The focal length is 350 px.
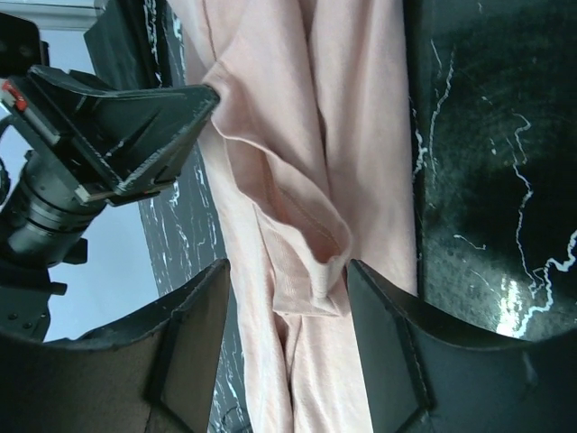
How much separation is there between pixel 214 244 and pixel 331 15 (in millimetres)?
275

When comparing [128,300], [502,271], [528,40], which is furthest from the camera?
[128,300]

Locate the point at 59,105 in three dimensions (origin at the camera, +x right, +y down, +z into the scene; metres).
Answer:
(-0.150, -0.074, 0.225)

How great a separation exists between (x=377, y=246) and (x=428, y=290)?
1.23 inches

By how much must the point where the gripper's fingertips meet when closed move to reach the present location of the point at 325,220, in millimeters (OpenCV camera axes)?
(19, -19, 31)

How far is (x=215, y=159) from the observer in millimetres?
276

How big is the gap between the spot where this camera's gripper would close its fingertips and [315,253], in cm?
2.9

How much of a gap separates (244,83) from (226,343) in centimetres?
32.8

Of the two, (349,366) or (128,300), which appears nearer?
(349,366)

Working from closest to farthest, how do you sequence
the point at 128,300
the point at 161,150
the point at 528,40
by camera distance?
the point at 528,40
the point at 161,150
the point at 128,300

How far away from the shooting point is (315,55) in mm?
165

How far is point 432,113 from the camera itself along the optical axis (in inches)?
5.57

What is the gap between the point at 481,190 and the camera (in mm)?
133

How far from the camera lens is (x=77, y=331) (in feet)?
2.204

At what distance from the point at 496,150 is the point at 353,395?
173 millimetres

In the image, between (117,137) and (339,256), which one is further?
(117,137)

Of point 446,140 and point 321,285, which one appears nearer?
point 446,140

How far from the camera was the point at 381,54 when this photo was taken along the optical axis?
0.142 m

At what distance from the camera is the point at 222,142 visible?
0.266 meters

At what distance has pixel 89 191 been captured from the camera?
0.210 meters

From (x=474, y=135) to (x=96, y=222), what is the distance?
0.673 m

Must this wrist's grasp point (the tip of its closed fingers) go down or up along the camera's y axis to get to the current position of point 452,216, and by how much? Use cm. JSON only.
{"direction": "up", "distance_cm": 2.1}

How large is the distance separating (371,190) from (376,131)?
0.028 metres

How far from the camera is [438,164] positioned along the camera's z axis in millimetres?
145

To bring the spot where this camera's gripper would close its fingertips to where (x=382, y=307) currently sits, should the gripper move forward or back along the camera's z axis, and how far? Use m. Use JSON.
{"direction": "back", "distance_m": 0.055}

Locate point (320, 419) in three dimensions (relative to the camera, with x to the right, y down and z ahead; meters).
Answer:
(0.021, 0.150, 0.264)

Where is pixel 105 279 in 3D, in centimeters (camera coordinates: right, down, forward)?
(-36.1, 11.4, 67.9)
